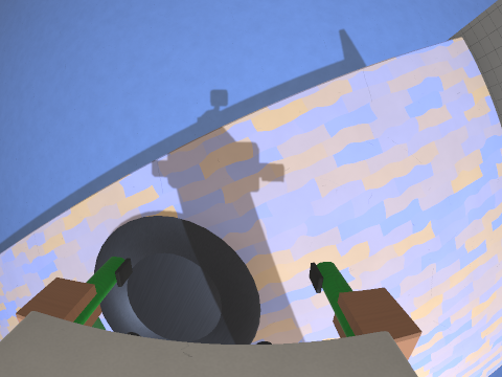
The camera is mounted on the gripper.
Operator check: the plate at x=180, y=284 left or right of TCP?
left
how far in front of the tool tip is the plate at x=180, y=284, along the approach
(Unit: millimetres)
181 mm
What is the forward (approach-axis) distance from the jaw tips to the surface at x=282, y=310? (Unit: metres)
0.163 m
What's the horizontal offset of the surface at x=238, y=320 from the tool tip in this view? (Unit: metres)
0.013 m to the right
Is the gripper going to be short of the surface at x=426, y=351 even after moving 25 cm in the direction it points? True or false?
false
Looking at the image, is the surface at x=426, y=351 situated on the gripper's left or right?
right
